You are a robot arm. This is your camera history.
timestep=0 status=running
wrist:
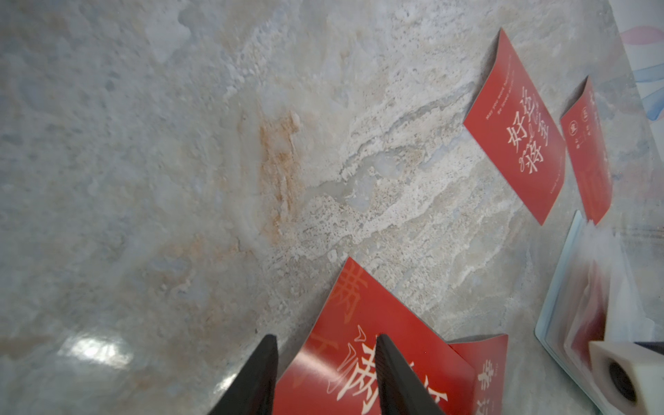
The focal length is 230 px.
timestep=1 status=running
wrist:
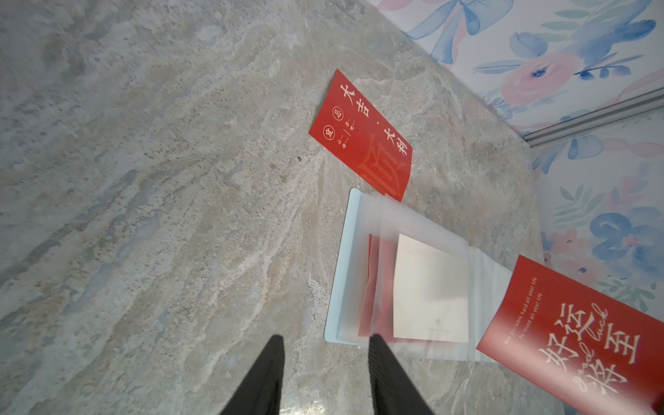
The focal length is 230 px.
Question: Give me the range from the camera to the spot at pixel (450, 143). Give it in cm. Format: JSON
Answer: {"estimate_cm": 38.7}

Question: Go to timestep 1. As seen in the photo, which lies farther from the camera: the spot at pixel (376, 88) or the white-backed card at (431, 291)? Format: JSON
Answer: {"estimate": "spot at pixel (376, 88)"}

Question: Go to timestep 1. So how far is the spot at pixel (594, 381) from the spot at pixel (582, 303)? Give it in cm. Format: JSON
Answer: {"estimate_cm": 5.5}

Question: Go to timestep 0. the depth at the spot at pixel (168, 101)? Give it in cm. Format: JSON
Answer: {"estimate_cm": 8.9}

